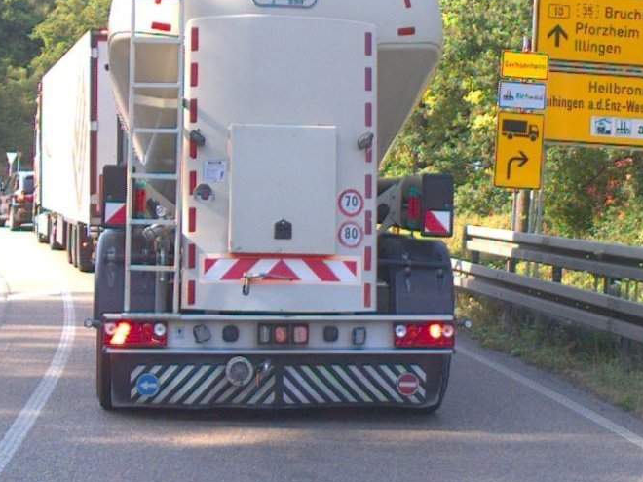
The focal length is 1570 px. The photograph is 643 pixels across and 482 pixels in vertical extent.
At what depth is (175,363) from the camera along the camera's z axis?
10.7 metres

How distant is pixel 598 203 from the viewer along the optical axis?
3639 centimetres

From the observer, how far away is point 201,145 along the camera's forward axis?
35.6 ft

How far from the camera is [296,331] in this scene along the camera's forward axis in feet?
35.3

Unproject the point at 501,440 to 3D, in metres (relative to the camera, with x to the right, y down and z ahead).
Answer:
(1.16, 1.23, 10.21)

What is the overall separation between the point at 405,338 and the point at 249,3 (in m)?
2.46

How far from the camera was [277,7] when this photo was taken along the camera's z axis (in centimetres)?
1089

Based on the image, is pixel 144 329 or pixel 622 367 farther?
pixel 622 367

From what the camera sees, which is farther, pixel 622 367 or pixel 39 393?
pixel 622 367

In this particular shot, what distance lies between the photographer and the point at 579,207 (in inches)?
1393

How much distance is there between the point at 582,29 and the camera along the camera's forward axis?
21.4 metres

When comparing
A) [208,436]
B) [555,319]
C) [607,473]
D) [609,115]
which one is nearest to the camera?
[607,473]

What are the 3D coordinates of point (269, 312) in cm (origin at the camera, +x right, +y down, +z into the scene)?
(-42, 55, 1282)

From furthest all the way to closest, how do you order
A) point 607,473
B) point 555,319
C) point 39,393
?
point 555,319
point 39,393
point 607,473

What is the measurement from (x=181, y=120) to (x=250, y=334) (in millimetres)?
1782

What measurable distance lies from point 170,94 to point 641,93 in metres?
11.5

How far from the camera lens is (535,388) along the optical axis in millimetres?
12908

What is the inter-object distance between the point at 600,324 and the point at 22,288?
11.6m

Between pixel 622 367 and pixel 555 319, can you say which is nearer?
pixel 622 367

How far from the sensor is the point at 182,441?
32.1 ft

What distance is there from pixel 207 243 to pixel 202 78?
44.1 inches

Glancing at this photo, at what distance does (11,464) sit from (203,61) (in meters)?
3.38

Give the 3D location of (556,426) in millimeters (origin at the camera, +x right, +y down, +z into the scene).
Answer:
(1617, 1212, 10826)
